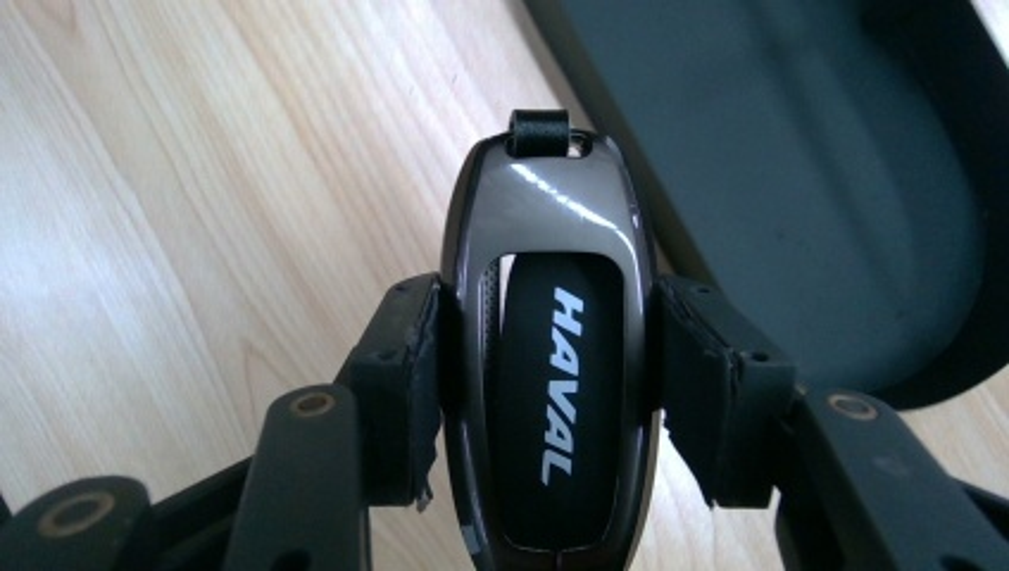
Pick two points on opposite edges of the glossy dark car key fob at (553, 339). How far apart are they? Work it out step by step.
Actual size ~ 3.3 cm
Endpoints: (447, 342), (644, 338)
Apparent size = sqrt((644 - 447)**2 + (342 - 338)**2) = 197 px
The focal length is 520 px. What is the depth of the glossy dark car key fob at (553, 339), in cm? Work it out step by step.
Distance = focal length * actual size / apparent size = 520 * 3.3 / 197 = 8.7 cm
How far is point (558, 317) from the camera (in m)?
0.086
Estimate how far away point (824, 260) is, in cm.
22.8
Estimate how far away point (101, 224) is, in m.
0.197
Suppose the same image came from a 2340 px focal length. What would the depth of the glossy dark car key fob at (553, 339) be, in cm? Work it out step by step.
Distance = focal length * actual size / apparent size = 2340 * 3.3 / 197 = 39.2 cm
